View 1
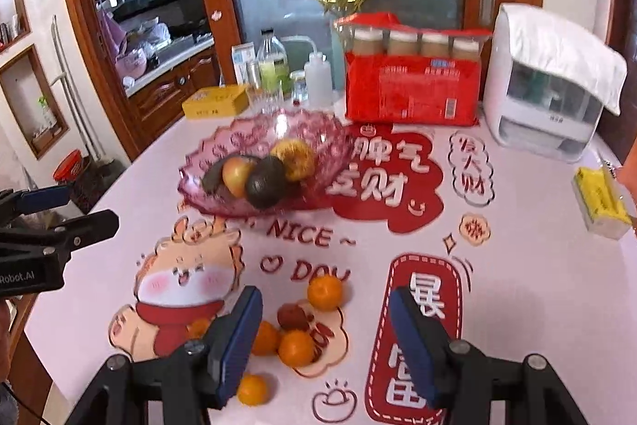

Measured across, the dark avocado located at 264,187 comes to seven centimetres.
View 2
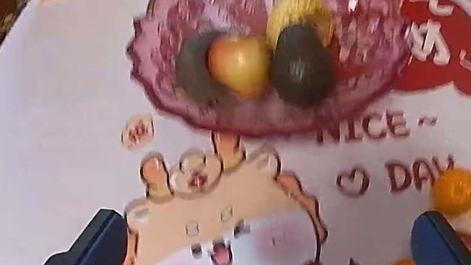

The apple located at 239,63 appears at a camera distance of thirty-four centimetres.
